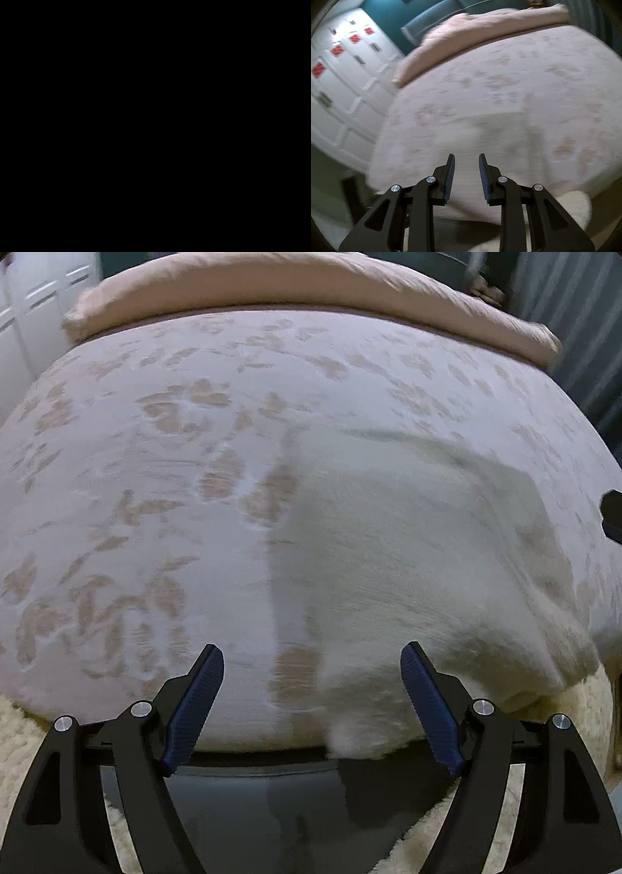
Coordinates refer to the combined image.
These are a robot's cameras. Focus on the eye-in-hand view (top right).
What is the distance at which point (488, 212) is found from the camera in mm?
206

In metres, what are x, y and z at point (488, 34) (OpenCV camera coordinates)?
(0.148, -0.622, 0.612)

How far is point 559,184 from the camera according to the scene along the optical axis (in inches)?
6.40

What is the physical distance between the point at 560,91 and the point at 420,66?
943 mm

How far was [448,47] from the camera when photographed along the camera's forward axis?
71.2cm

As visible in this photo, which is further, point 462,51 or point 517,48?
point 462,51

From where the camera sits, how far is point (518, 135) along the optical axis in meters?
0.268

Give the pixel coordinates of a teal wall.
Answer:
[388,13]

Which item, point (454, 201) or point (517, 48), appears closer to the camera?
point (454, 201)

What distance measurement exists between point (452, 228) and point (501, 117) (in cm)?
31.9

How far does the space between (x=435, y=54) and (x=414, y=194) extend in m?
0.927

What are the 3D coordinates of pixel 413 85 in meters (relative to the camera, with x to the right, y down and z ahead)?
(-0.409, -0.321, 0.823)

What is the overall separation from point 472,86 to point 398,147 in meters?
0.425

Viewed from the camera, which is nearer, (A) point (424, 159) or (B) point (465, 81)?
(A) point (424, 159)

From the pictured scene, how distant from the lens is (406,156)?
424 millimetres

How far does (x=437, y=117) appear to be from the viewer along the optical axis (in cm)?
45.3

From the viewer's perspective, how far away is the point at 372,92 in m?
1.182

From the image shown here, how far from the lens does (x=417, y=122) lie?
506 millimetres
